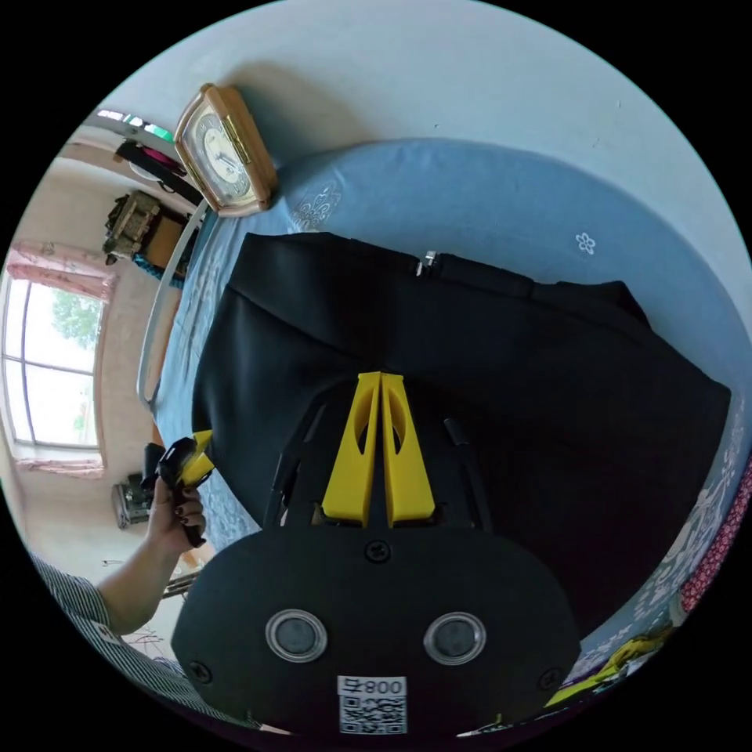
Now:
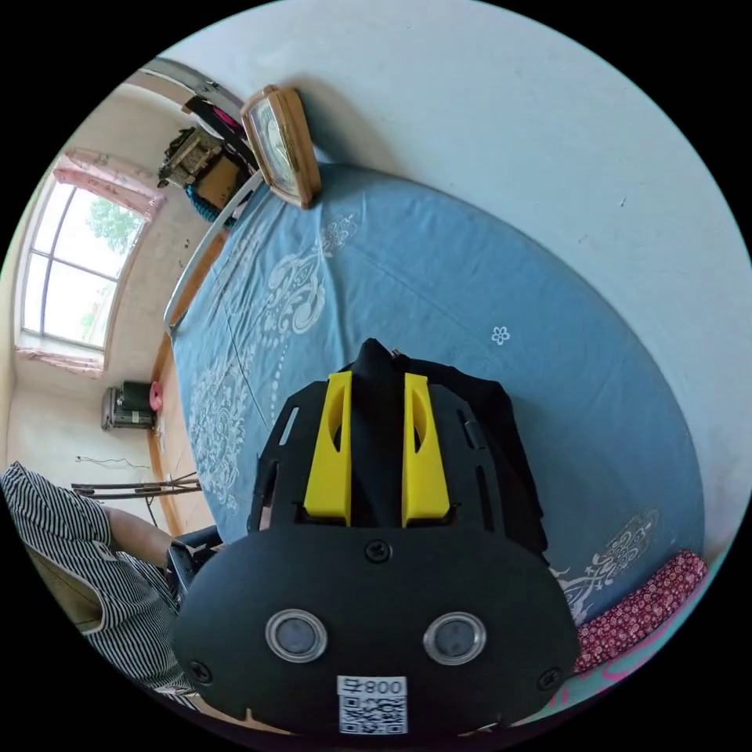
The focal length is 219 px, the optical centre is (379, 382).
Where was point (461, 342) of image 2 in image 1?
[551, 262]
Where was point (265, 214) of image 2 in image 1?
[219, 240]
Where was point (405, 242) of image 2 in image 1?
[413, 183]
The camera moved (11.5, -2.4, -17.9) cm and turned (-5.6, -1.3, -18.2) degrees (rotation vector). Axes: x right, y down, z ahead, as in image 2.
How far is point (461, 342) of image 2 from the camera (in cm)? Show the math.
In image 1: (551, 262)
Lens distortion: too large to triangulate
Depth by eye ≈ 35.8 cm
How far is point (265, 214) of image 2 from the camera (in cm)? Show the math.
In image 1: (219, 240)
Lens distortion: too large to triangulate
Depth by eye ≈ 74.4 cm
